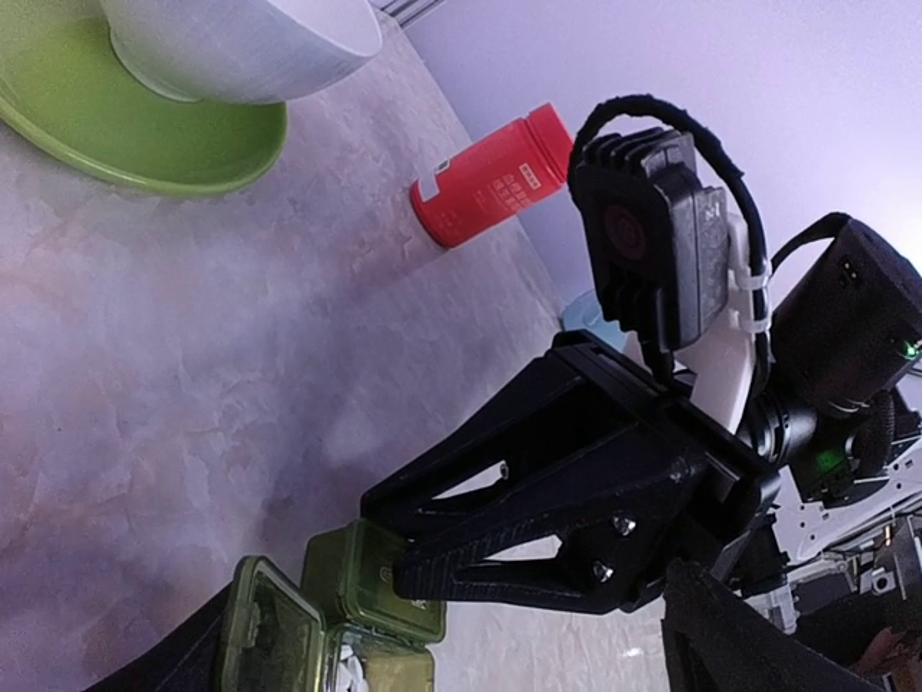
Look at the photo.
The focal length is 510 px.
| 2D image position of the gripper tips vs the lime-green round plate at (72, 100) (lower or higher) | Lower |
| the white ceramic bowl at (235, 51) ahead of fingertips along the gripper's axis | 3.1 inches |
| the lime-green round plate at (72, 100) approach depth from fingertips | 2.7 inches |
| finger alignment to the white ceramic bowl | Left 2.5 inches / up 4.3 inches |
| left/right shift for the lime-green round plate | Left 4.7 inches |
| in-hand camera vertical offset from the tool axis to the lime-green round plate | Up 4.2 inches |
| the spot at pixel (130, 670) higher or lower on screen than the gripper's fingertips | Lower |
